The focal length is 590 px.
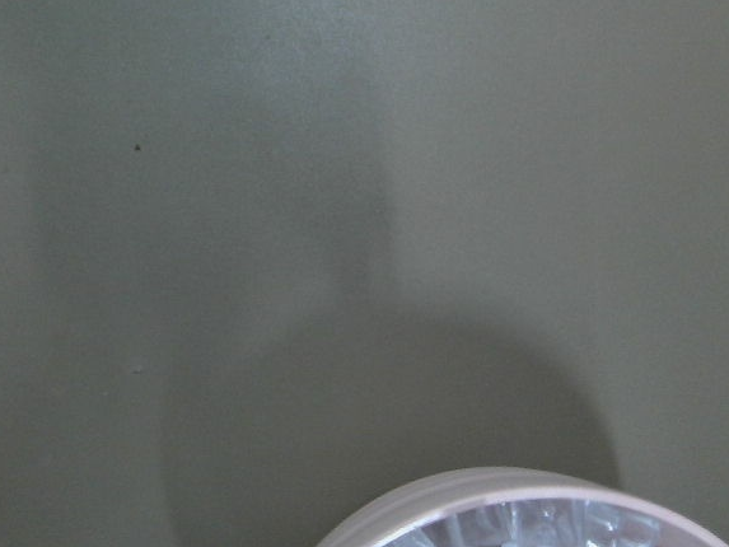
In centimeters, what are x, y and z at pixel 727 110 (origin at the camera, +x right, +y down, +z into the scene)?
(17.6, -7.9, 28.6)

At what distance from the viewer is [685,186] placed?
284 millimetres

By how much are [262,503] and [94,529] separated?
0.072 meters

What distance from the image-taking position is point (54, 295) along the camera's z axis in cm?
24.8

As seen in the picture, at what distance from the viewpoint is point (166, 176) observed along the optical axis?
25.3cm

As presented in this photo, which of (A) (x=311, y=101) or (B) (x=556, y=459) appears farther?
(B) (x=556, y=459)

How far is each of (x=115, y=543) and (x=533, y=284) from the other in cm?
21.9

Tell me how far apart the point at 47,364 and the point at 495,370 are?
198 mm

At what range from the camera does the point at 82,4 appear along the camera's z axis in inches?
9.67

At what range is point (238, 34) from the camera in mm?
255

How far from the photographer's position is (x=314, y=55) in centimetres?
25.9

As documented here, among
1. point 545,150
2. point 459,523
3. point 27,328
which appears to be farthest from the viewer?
point 545,150

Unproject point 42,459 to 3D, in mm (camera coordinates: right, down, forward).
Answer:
(-137, 80, 250)

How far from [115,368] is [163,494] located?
5.9cm

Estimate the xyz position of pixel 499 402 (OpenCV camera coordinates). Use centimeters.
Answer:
(6.3, 6.0, 27.6)

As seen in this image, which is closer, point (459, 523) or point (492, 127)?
point (459, 523)

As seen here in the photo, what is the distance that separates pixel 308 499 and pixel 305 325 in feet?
0.258

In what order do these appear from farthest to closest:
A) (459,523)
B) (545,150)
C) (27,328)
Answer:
1. (545,150)
2. (27,328)
3. (459,523)

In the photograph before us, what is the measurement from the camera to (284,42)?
10.13 inches

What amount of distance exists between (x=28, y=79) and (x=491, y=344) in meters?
0.233

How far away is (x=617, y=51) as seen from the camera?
0.910 ft

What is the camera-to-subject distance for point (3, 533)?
0.817 ft

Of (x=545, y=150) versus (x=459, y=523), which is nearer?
(x=459, y=523)
